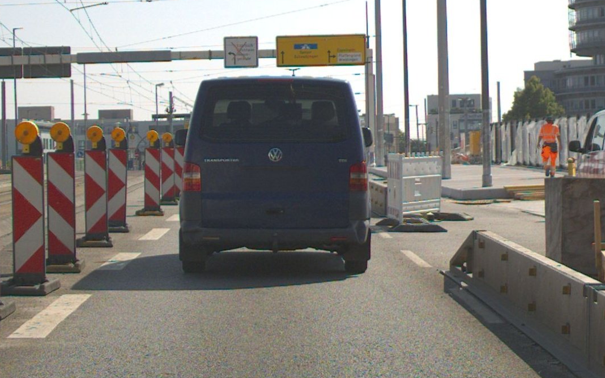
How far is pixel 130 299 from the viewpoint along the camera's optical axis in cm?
1640

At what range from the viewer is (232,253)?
62.4 ft

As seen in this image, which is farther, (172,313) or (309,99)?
(309,99)

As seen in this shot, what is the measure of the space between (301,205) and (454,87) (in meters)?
41.1

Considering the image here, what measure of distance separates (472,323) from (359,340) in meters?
1.31

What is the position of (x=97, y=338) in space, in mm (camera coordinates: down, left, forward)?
(1045, 1441, 13706)

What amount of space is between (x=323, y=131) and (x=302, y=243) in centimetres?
106

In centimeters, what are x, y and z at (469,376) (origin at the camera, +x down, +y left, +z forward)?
(111, -99, 1153)

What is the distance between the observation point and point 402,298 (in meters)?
16.6

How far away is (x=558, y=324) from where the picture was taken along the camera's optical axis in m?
13.1

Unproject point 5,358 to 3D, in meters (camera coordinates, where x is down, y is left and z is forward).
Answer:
(1.07, 1.88, 12.36)

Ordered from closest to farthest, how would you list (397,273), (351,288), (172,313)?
(172,313) < (351,288) < (397,273)

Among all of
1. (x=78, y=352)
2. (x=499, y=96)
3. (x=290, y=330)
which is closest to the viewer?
(x=78, y=352)

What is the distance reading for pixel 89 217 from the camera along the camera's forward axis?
64.5 feet

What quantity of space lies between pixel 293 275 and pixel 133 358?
270 inches

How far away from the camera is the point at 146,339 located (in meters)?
13.5

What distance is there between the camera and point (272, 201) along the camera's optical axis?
17986 millimetres

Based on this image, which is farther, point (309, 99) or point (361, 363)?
point (309, 99)

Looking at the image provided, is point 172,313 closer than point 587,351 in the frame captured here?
No

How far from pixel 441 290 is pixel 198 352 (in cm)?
522

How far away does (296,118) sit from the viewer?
18.1 m

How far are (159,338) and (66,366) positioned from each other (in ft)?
5.25

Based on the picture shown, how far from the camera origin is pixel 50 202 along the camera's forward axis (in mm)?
16907
